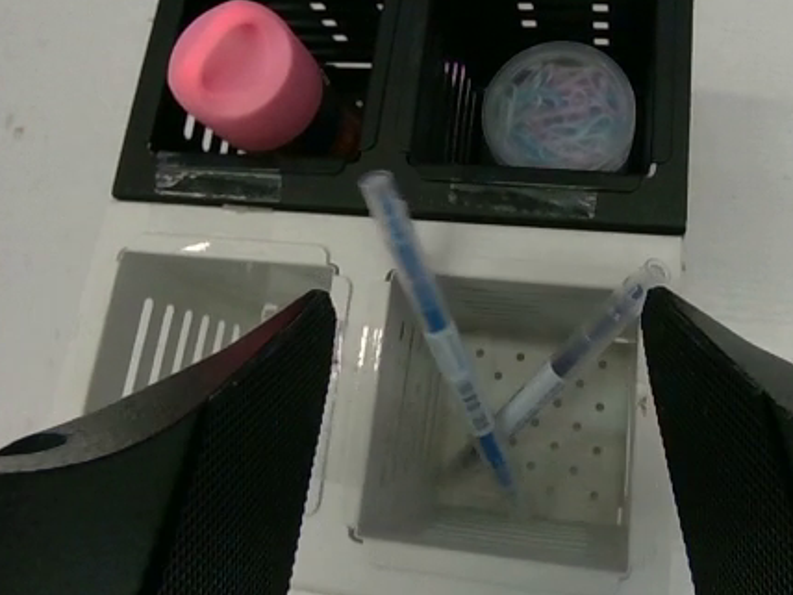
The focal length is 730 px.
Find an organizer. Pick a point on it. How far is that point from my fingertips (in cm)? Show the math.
Where the fingertips would meet: pixel (487, 293), depth ≈ 14.9 cm
Organizer: pixel (412, 10), depth ≈ 24.4 cm
Forward = object depth - fingertip depth = 24.4 - 14.9 = 9.5 cm
Right of the fingertips ≈ -2.6 cm
Down from the fingertips ≈ -8.3 cm
Distance = √(forward² + right² + down²) = √(9.5² + (-2.6)² + (-8.3)²) = 12.9 cm
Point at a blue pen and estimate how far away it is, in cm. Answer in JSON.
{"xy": [388, 208], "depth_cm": 20.2}
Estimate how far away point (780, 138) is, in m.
0.346
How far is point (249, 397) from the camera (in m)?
0.096
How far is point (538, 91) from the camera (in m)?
0.292
